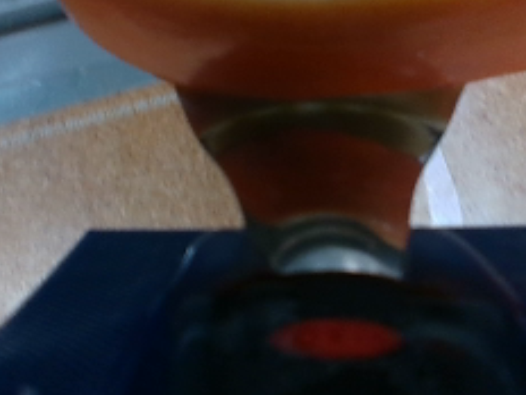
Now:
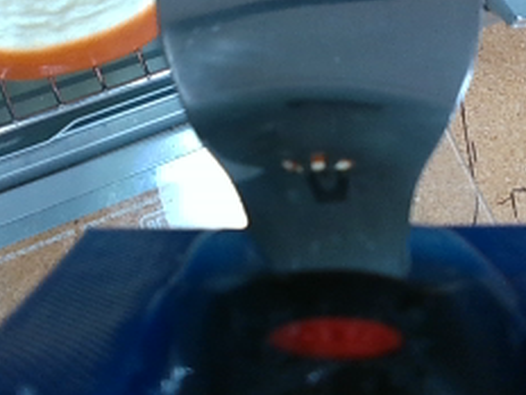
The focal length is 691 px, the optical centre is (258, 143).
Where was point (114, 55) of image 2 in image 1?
out of view
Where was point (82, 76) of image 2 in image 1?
out of view
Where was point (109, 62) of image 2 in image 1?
out of view
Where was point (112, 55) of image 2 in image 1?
out of view
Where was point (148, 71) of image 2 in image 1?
out of view
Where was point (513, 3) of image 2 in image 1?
out of view
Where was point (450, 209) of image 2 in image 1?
out of view
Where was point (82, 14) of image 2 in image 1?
out of view
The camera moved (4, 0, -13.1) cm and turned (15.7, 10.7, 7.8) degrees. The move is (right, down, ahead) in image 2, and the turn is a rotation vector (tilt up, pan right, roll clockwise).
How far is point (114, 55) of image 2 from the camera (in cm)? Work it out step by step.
Same point in image 1: out of view, so can't triangulate
Depth ≈ 27.2 cm
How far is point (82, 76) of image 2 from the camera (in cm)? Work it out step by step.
Same point in image 1: out of view, so can't triangulate
Depth ≈ 27.5 cm
